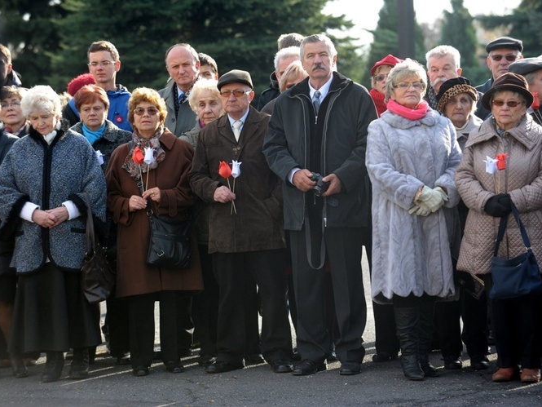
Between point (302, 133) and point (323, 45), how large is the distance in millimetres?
726

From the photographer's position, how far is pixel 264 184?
39.4ft

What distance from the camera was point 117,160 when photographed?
12310 mm

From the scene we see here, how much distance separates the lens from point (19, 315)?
39.1 feet

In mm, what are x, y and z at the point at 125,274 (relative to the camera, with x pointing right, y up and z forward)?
(-1128, -552, 11980)

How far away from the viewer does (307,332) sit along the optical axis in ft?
38.0

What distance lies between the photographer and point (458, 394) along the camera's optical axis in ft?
32.8

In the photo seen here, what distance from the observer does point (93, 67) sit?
14.6m

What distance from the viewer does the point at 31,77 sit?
3725cm

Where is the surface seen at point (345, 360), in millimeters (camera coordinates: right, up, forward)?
(547, -1153, 11360)

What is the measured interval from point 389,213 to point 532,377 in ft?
5.23

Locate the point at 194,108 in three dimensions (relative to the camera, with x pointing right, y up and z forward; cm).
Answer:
(-64, 80, 1296)

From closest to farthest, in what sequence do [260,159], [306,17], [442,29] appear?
1. [260,159]
2. [306,17]
3. [442,29]

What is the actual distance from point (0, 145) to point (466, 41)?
139ft

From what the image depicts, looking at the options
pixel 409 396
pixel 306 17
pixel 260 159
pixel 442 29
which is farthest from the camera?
pixel 442 29

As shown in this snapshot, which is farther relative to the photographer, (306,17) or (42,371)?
(306,17)

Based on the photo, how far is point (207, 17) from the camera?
31.3m

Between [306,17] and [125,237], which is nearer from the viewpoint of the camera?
[125,237]

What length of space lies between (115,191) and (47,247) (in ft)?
2.67

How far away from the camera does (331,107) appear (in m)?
11.6

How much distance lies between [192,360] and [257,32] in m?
19.0

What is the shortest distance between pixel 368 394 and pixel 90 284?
258 centimetres

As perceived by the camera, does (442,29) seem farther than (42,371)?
Yes
